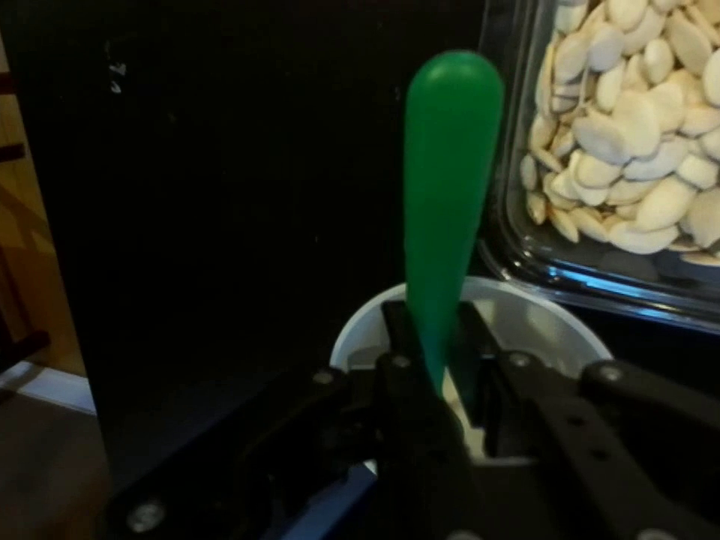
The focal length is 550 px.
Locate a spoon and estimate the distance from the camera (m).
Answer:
(450, 164), 0.120 m

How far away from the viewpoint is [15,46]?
0.291 meters

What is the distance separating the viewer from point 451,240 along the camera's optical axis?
0.448 feet

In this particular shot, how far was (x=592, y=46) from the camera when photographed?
169mm

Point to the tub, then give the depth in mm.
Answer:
(636, 292), 191 mm

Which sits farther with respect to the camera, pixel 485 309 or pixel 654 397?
pixel 485 309

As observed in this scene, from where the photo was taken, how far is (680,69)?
16.8 cm

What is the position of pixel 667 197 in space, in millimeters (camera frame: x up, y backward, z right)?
(23, -177, 96)

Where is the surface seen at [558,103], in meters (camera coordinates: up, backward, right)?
(0.053, -0.178, 0.063)

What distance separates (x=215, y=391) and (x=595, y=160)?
0.270m

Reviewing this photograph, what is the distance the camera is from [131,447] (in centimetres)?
41.2

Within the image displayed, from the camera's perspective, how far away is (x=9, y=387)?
1.593m

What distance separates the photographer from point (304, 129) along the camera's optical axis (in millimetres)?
259

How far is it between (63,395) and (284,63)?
1635 mm

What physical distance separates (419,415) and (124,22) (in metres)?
0.255

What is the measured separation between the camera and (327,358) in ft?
1.028

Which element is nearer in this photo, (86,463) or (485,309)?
(485,309)

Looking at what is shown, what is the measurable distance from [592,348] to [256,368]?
20.8 centimetres

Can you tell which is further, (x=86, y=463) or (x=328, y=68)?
(x=86, y=463)
